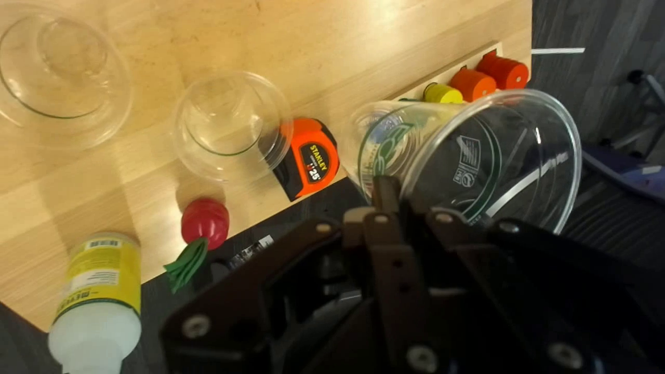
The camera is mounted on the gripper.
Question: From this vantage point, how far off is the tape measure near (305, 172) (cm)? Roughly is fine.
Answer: 41

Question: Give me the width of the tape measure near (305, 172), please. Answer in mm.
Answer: 59

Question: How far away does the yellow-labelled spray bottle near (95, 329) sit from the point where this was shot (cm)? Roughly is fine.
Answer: 31

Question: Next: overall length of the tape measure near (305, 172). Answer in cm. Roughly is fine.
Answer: 9

